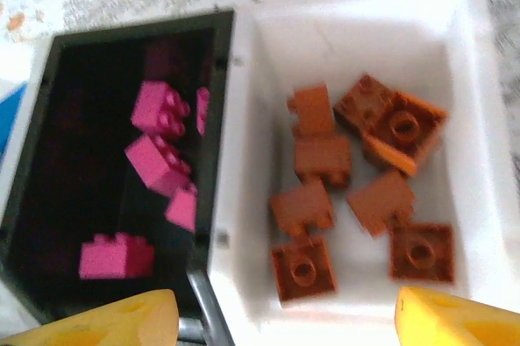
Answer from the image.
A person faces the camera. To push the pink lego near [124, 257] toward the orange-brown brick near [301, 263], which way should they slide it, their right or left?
Left.
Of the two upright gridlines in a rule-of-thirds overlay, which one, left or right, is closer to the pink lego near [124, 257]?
Left.
